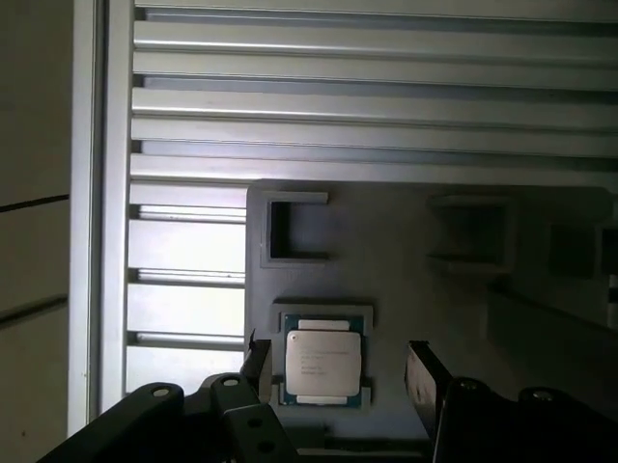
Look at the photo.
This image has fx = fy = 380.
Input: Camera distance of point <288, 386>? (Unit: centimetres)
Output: I'd estimate 21.7 cm.
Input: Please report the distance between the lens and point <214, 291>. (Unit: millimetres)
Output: About 235 mm from the camera.
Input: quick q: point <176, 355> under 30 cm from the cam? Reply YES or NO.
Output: YES.
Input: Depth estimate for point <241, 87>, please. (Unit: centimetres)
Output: That's 23.0 cm.
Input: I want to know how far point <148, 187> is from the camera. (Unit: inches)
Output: It's about 9.2 in away.
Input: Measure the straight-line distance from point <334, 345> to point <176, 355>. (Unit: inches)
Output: 4.0 in
